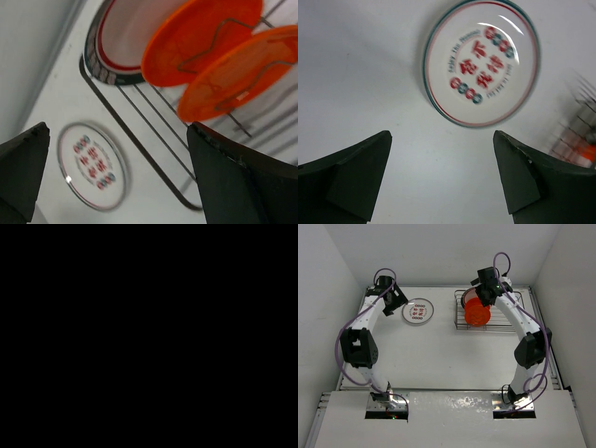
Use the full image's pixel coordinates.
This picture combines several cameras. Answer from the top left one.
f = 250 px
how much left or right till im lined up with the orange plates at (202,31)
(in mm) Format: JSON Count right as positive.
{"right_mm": 89}

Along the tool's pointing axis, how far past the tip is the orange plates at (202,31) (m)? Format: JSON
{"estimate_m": 0.134}

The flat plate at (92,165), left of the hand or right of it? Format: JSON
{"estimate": "left"}

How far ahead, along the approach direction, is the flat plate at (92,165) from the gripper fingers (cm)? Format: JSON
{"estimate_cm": 15.0}

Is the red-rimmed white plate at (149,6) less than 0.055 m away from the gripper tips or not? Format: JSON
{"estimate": false}

